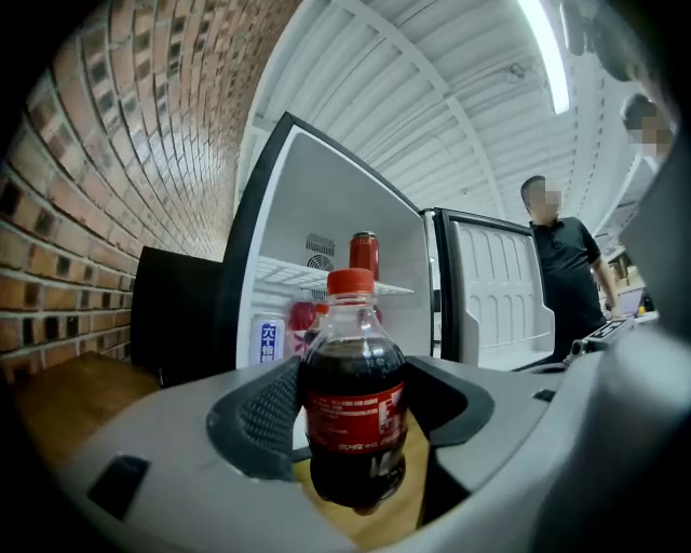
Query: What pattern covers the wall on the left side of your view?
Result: A brick pattern
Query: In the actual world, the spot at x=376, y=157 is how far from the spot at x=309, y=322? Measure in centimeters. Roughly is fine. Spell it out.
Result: two hundred twenty-one centimetres
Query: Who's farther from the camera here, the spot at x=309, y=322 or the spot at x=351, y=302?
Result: the spot at x=309, y=322
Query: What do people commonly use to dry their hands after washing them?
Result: A towel
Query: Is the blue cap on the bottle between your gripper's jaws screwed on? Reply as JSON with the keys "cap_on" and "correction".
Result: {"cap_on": true, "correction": "The cap is red, not blue."}
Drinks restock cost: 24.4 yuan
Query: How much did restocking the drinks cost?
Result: 24.4 yuan
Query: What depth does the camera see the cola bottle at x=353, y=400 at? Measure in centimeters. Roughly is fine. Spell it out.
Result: eight centimetres
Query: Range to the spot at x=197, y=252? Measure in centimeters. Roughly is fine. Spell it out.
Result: one hundred four centimetres
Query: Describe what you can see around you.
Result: A bottle of dark drink is between my gripper's jaws, in front of a small open fridge with drinks inside. A person in dark clothes stands to the right, beyond the fridge door. Overhead is a white ceiling with a bright strip light.
